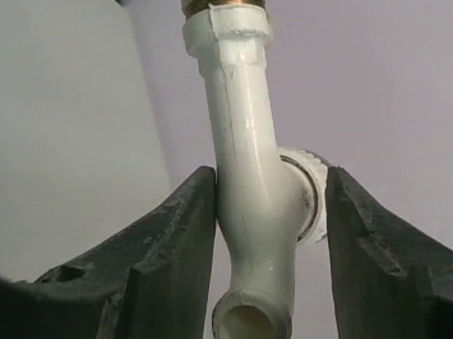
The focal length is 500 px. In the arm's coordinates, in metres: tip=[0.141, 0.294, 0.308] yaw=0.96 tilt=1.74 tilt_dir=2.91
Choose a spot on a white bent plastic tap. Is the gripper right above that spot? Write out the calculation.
White bent plastic tap: pixel (271, 189)
Going straight down, the gripper lands at: (270, 175)
Offset right in the picture ≈ -0.002 m
Offset up in the picture ≈ -0.011 m
Picture right, in the arm's axes = (cos(yaw), sin(yaw)) = (cos(0.96), sin(0.96)) = (0.574, 0.819)
Picture up, in the arm's axes = (-sin(yaw), cos(yaw)) = (-0.819, 0.574)
Move = offset right * picture right + offset up * picture up = -0.002 * (0.574, 0.819) + (-0.011) * (-0.819, 0.574) = (0.008, -0.008) m
Goal = tip + move = (0.141, 0.294) + (0.008, -0.008) = (0.149, 0.286) m
Distance to move = sqrt(0.008^2 + (-0.008)^2) = 0.011 m
Lined up (within 0.02 m)? 0.011 < 0.02, so yes
